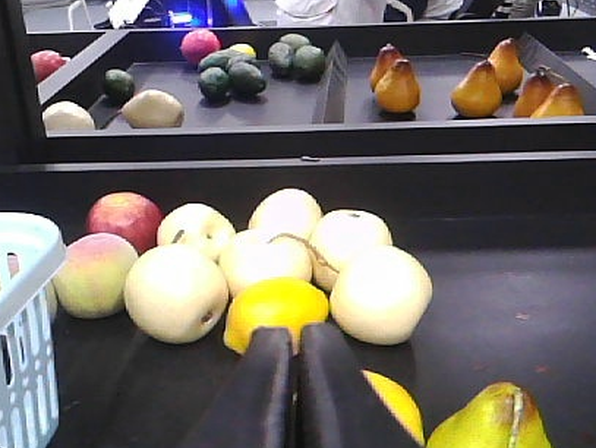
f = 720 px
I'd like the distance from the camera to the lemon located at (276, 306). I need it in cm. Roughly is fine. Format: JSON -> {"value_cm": 57}
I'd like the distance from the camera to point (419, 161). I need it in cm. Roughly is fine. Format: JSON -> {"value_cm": 81}
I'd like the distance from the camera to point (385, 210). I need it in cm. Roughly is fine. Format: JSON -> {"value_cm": 83}
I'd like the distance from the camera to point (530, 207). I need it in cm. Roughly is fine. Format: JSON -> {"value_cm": 83}
